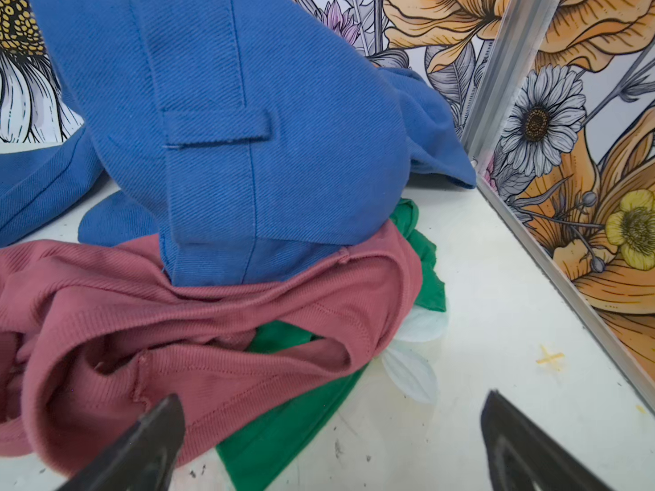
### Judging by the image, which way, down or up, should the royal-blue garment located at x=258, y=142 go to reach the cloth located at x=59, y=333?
down

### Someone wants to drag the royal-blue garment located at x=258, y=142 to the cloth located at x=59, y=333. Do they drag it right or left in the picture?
left

